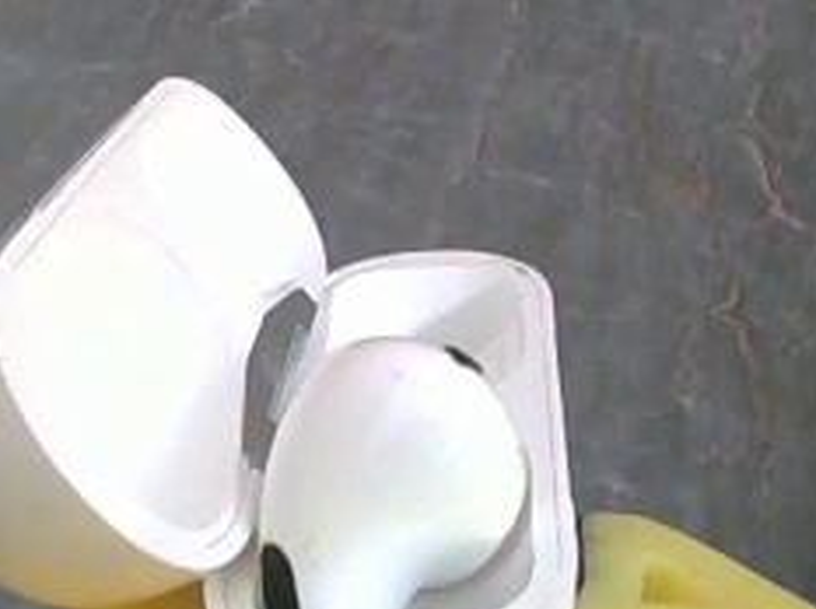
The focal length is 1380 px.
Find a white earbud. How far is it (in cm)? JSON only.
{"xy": [393, 498], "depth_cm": 7.4}
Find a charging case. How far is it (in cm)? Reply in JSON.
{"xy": [75, 411], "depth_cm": 7.2}
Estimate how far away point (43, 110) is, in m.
0.436
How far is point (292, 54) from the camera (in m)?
0.465
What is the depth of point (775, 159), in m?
0.455
